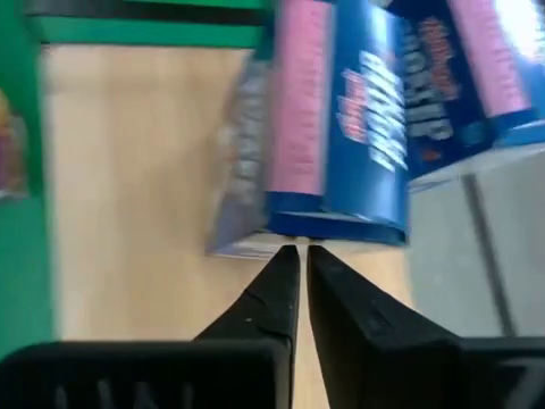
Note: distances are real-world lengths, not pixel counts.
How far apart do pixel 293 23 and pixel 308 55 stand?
0.035ft

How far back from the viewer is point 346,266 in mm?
89

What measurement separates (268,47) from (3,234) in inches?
11.65

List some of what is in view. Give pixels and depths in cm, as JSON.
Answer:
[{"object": "dark blue box", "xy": [310, 232], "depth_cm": 10.5}]

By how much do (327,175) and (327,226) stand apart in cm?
1.5

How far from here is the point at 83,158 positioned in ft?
0.632

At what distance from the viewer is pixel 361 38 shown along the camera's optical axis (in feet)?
0.358

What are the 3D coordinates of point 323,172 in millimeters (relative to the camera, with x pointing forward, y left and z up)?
(100, -14, 9)

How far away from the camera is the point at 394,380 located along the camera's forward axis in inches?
1.91

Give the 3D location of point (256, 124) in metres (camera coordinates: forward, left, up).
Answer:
(0.121, 0.005, 0.026)

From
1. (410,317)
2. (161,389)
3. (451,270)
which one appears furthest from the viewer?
(451,270)

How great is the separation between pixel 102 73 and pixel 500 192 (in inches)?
67.80

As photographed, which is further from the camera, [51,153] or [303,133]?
[51,153]

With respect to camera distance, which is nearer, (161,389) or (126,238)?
(161,389)

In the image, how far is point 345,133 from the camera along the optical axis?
0.337 feet

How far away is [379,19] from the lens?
114mm

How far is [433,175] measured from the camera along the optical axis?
0.504 feet

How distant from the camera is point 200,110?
0.216 meters
